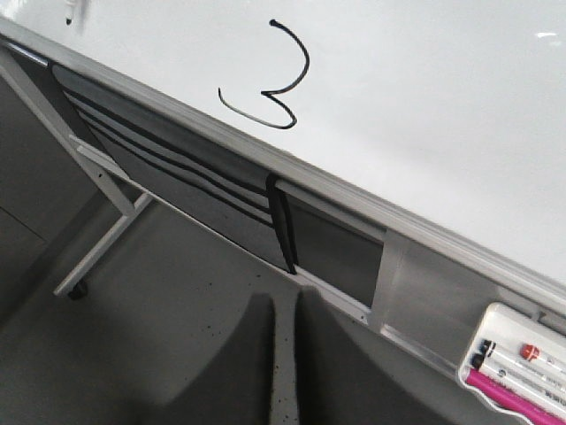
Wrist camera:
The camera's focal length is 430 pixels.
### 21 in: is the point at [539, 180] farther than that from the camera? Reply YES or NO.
NO

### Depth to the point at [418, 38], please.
Maybe 27.6 cm.

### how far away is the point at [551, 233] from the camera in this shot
It's 27.4 cm away.

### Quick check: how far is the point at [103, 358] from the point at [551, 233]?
114.4 cm or so.

